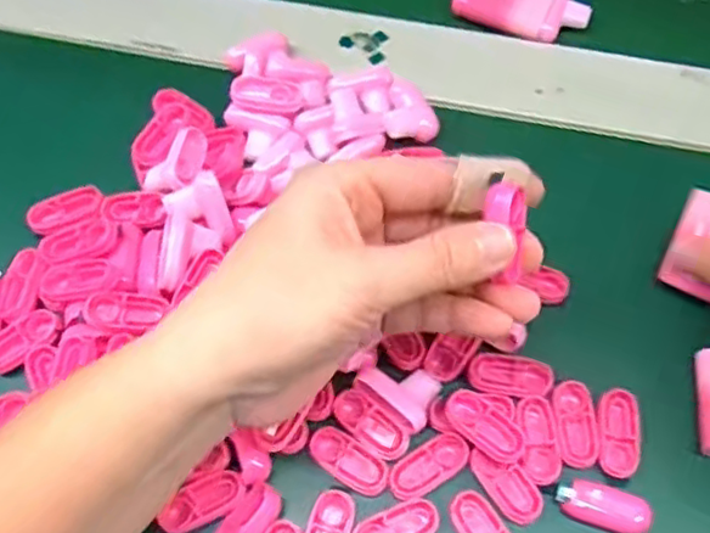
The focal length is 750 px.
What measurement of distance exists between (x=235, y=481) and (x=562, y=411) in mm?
133

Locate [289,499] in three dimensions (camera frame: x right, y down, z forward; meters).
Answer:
(-0.026, 0.094, 0.305)

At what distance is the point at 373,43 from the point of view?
39.7 centimetres

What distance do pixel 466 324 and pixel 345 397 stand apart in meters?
0.073

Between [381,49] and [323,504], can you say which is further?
[381,49]

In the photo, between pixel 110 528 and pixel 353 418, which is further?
pixel 353 418

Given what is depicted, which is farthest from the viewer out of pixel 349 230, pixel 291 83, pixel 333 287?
pixel 291 83

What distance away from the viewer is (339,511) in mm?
292

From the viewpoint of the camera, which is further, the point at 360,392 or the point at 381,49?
the point at 381,49

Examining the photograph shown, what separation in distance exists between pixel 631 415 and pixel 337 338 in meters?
0.141

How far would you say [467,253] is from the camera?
0.780ft

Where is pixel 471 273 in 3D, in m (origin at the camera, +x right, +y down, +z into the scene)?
(0.037, 0.002, 0.238)

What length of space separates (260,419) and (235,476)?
0.055m

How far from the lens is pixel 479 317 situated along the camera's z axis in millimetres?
254

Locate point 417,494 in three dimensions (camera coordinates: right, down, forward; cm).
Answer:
(2.4, 8.9, 29.2)

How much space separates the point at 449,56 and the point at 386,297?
0.681 feet

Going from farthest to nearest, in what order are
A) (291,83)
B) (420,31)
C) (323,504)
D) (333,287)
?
(420,31)
(291,83)
(323,504)
(333,287)

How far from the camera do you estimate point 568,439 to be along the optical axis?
297 millimetres

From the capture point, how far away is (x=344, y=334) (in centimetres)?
22.8

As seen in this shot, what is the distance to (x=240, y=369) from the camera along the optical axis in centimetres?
22.2

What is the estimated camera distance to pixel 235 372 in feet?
0.727

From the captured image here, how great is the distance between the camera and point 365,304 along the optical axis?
0.226 meters

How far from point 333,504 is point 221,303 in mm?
108
